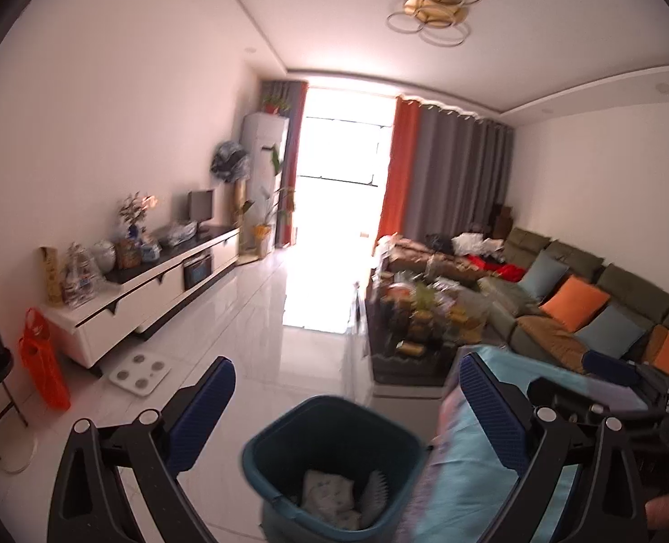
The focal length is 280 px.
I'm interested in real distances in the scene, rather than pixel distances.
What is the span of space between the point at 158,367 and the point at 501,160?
4.464 meters

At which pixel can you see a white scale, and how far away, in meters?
(138,368), 1.133 meters

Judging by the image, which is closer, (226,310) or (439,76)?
(226,310)

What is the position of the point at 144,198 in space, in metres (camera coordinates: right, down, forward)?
(-1.319, -0.508, 1.548)

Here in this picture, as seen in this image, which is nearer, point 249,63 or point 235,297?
point 235,297

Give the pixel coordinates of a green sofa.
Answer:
(636, 293)

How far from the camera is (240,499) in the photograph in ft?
2.141

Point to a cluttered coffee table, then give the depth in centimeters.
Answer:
[420, 329], 108.6 centimeters

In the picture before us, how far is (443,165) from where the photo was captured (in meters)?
3.400

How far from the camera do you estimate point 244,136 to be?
304.1 centimetres

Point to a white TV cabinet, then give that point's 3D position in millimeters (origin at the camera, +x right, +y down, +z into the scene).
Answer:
(154, 297), at (-1122, 155, 1456)

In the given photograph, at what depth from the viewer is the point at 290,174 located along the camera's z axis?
350.3 cm

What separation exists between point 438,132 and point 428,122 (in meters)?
0.189

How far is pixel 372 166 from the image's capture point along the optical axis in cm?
371.2

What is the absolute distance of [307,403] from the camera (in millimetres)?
360

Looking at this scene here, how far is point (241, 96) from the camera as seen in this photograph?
2.764 meters

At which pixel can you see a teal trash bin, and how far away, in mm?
[276,443], 312 mm

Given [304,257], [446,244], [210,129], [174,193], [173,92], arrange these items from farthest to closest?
[304,257] → [446,244] → [210,129] → [174,193] → [173,92]

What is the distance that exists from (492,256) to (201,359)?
2.882 metres

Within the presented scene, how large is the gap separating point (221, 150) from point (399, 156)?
2237mm

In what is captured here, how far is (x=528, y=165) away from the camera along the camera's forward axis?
2829 mm

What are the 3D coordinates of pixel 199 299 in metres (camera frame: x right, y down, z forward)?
(-1.098, 0.218, 2.066)

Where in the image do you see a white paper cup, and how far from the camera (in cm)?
[374, 492], 32.5 cm
